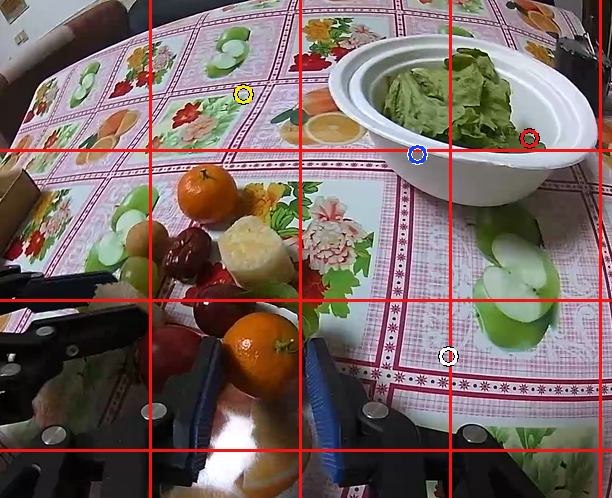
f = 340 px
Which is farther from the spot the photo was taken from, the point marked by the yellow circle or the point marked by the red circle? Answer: the point marked by the yellow circle
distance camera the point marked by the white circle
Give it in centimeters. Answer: roughly 13.2 centimeters
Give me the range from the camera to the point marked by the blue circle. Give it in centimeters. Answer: roughly 14.0 centimeters
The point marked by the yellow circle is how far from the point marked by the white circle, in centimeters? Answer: roughly 27.8 centimeters
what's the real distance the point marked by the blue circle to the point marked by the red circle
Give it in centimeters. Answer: roughly 7.8 centimeters
